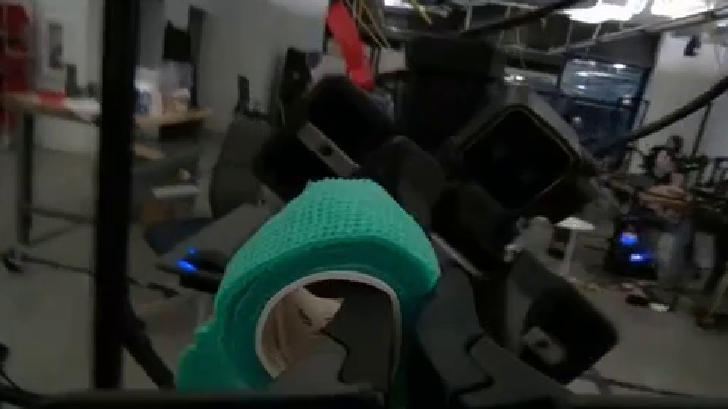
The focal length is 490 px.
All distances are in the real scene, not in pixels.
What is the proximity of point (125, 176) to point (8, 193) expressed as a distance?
3785mm

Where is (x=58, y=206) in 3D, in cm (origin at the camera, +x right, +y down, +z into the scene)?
(-193.0, 1.5, 296.8)

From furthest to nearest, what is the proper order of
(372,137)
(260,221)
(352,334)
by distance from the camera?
(260,221) → (372,137) → (352,334)

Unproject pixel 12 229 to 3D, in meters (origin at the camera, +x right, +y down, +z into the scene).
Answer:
(-2.328, 0.166, 3.091)

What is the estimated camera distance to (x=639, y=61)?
16.530 feet

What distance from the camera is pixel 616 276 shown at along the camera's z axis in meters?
4.361

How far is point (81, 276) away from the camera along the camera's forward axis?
2.776 m

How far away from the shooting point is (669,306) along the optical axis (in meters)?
3.970

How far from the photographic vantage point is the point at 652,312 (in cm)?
383.9

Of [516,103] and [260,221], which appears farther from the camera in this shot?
[260,221]

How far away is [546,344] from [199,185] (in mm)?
2961

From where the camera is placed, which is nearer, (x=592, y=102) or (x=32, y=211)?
(x=32, y=211)

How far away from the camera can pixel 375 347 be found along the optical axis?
6.9 cm

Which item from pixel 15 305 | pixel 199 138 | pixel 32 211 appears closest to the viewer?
pixel 15 305

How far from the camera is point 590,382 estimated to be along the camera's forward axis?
2.710 meters

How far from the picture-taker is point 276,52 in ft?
16.914

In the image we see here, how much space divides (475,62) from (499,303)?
0.501 feet

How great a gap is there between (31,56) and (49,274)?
8.900 feet

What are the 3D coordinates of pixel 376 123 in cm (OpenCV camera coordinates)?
(0.6, -3.8, 23.2)

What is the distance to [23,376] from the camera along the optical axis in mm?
1895

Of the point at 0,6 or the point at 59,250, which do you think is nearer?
the point at 59,250

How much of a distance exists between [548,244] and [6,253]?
423.8 centimetres
